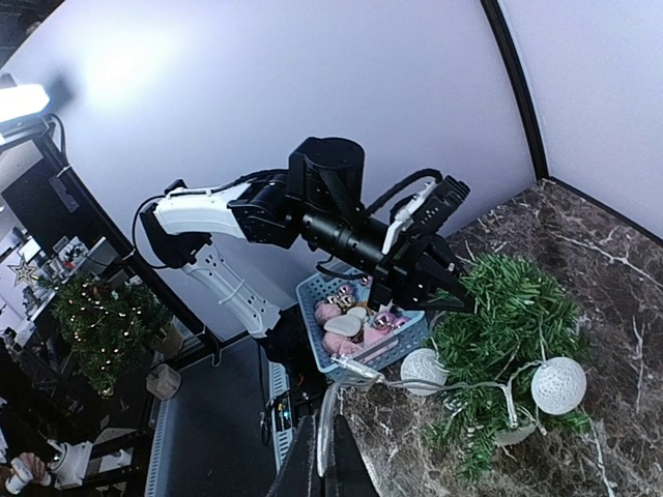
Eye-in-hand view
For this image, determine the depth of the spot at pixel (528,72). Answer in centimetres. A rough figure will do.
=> 67 centimetres
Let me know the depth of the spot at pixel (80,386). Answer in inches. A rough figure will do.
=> 108 inches
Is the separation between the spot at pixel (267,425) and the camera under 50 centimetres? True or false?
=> false
